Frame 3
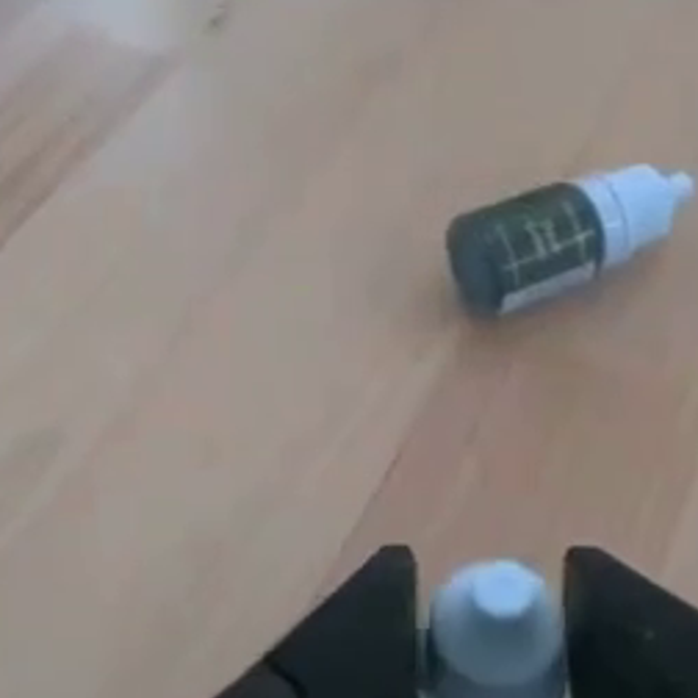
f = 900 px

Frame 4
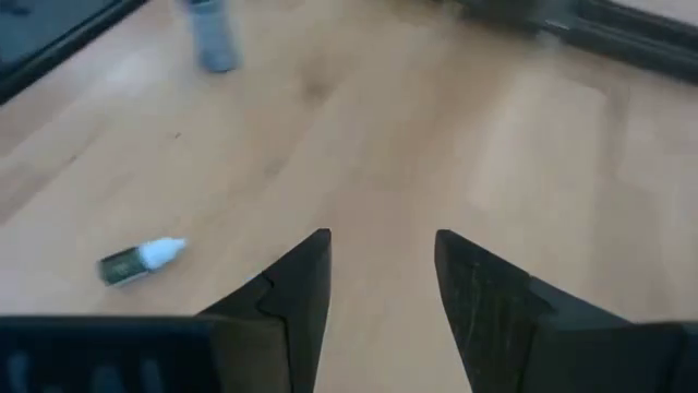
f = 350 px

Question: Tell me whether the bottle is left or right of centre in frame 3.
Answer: right

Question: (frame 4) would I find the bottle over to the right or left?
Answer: left

